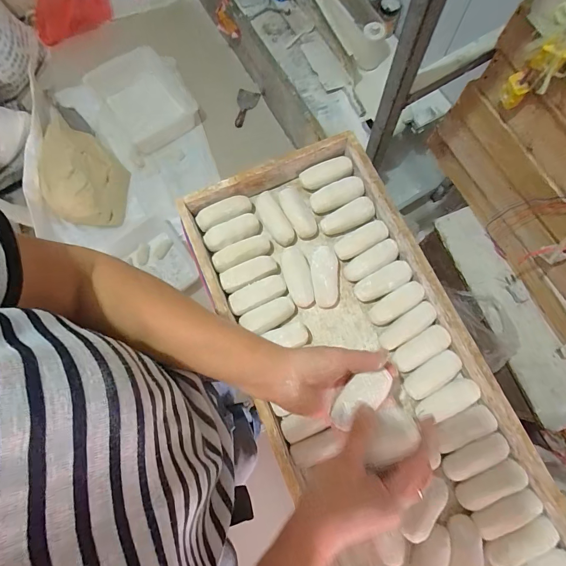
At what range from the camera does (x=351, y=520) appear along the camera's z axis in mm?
278

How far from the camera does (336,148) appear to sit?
1.769 feet

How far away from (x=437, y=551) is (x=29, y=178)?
164.7cm

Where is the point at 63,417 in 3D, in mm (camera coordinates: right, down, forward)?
(-119, 73, 186)

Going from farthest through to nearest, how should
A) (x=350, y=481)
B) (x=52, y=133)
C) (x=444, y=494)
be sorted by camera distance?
(x=52, y=133), (x=444, y=494), (x=350, y=481)

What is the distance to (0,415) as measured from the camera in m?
0.164

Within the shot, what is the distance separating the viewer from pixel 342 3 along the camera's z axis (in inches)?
42.30

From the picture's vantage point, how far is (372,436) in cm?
29.9

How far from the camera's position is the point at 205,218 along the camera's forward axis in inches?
20.98

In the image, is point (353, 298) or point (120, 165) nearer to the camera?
point (353, 298)

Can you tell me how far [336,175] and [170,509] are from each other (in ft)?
1.635

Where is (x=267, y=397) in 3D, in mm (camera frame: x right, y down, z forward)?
(-16, 117, 350)

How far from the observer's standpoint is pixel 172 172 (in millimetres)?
1439

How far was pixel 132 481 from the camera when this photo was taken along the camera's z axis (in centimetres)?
20.6

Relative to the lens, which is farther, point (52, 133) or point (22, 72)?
point (22, 72)

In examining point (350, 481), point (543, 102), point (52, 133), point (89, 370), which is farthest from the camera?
point (52, 133)

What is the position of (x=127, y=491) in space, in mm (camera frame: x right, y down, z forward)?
(-91, 123, 201)

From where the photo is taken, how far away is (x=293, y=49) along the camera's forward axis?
1137mm

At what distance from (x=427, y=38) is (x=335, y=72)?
72.1cm

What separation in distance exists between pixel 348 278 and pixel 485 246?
41.2 cm

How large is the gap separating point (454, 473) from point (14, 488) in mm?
477

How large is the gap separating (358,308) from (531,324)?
442 mm

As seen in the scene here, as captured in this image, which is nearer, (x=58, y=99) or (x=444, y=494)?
(x=444, y=494)
